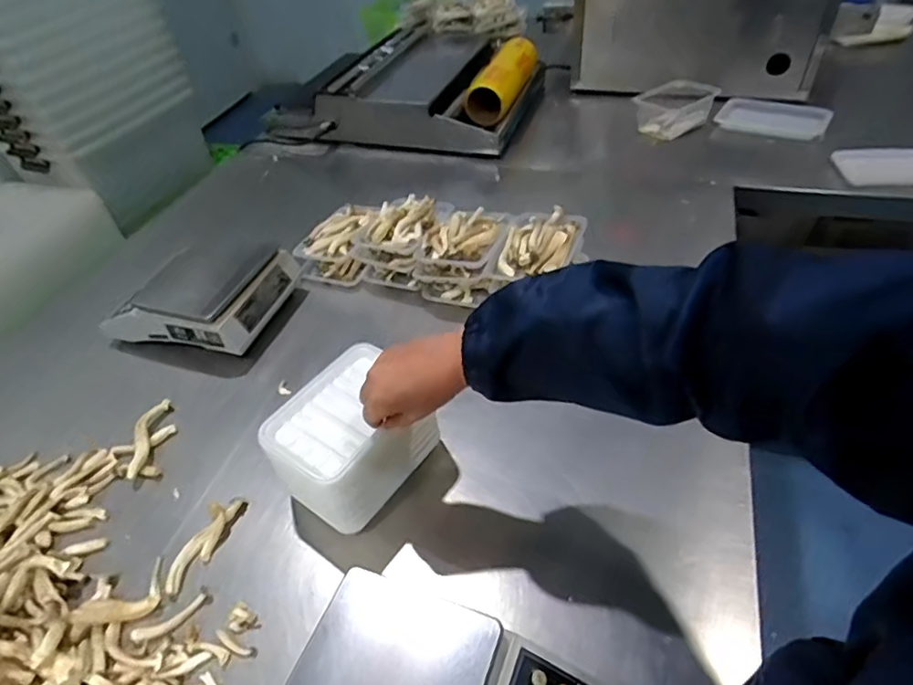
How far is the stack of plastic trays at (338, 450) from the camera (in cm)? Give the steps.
Endpoints: (315, 514), (434, 413)
Physical size ≈ 17.0 cm
Size in the image = √((434 - 315)² + (514 - 413)²) = 156 px
Focal length ≈ 560 px
Distance = focal length · physical size / size in the image = 560 · 17.0 / 156 = 61.0 cm
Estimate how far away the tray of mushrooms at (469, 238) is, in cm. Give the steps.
Endpoints: (424, 237), (502, 237)
Physical size ≈ 11.7 cm
Size in the image = 502 - 424 = 78 px
Distance = focal length · physical size / size in the image = 560 · 11.7 / 78 = 84.0 cm
